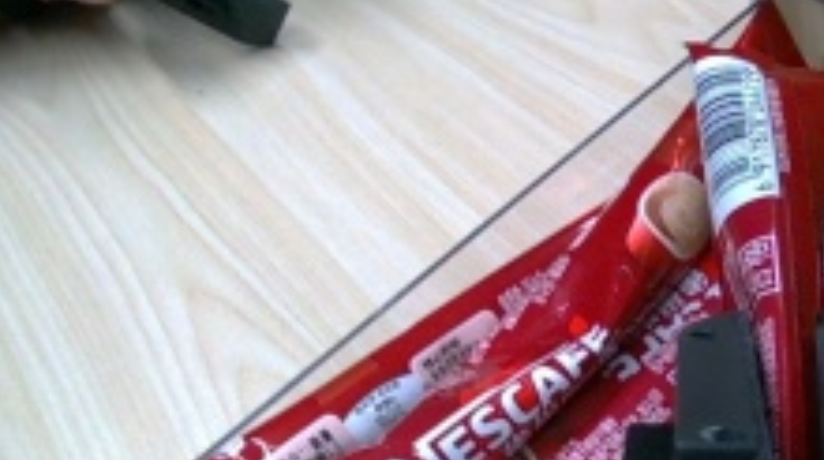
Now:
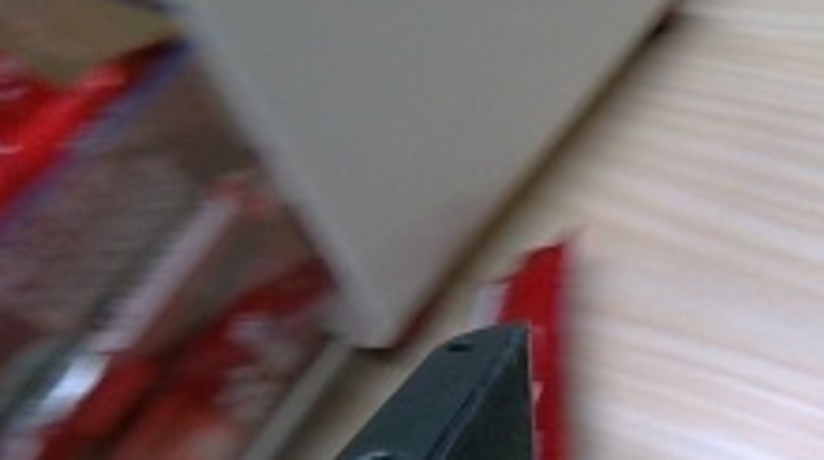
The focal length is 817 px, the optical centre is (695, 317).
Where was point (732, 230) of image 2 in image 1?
out of view
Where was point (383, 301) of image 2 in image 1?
out of view
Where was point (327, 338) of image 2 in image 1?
out of view
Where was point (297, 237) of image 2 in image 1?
out of view
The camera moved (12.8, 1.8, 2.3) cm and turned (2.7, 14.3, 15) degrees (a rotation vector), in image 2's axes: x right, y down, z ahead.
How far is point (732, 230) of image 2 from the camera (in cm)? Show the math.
Match in image 1: out of view, so can't triangulate
Depth ≈ 18.8 cm
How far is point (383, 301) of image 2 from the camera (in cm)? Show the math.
Match in image 1: out of view, so can't triangulate
Depth ≈ 14.4 cm
